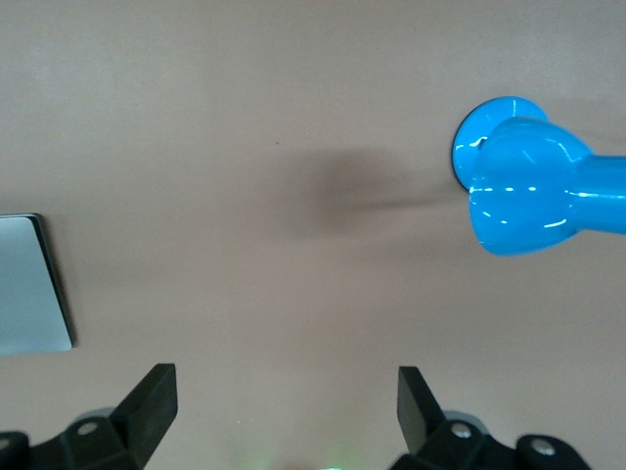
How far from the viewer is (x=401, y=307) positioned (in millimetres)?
597

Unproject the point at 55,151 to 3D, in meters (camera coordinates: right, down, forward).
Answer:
(-0.340, -0.111, 0.490)

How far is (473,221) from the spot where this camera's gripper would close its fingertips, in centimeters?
22.6

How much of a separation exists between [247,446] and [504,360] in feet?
1.53

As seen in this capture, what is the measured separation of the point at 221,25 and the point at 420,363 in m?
0.58

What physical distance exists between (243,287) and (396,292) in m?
0.23

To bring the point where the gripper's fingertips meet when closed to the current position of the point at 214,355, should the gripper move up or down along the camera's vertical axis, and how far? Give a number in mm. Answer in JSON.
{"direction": "down", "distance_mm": 129}

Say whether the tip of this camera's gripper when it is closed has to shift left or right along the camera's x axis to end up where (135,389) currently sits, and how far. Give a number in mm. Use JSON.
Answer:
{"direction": "left", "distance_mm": 50}

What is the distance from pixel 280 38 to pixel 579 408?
80.0 centimetres

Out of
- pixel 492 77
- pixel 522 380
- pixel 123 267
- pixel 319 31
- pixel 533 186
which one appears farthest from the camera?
pixel 522 380

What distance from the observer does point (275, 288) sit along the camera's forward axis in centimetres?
57.1

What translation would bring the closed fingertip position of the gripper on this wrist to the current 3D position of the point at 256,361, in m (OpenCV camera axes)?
(-0.083, 0.141, 0.443)

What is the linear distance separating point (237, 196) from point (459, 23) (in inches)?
14.44

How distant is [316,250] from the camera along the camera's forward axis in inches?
21.93

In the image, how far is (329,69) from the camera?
1.592 ft

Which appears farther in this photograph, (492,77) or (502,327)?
(502,327)

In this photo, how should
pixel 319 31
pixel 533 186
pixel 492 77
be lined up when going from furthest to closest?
pixel 492 77 > pixel 319 31 > pixel 533 186

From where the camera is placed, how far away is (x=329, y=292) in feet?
1.90

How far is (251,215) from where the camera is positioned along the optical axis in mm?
535

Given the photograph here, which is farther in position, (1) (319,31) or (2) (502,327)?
(2) (502,327)

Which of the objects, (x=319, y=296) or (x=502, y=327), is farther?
(x=502, y=327)

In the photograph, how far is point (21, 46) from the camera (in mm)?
452

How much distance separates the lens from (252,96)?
488mm

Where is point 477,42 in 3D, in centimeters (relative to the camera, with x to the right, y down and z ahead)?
(21.1, -25.2, 48.8)

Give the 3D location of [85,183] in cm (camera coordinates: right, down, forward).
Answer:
(-30.9, -7.1, 50.5)

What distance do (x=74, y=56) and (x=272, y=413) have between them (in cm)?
59.5

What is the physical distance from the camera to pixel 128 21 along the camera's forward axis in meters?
0.45
